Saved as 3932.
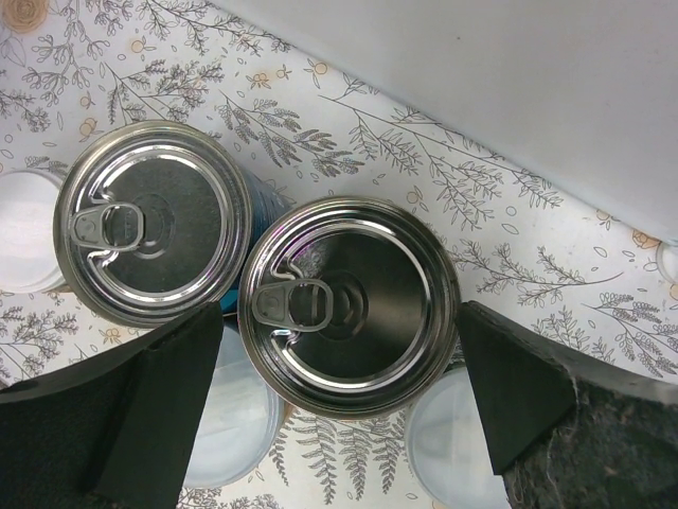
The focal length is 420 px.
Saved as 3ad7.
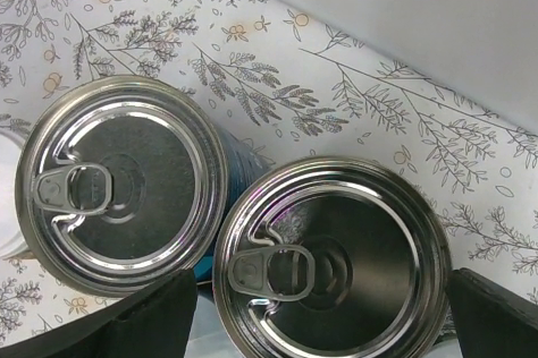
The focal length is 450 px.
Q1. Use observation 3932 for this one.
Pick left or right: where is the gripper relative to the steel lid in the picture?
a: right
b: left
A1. a

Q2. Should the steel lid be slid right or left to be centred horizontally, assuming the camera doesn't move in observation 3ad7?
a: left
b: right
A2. b

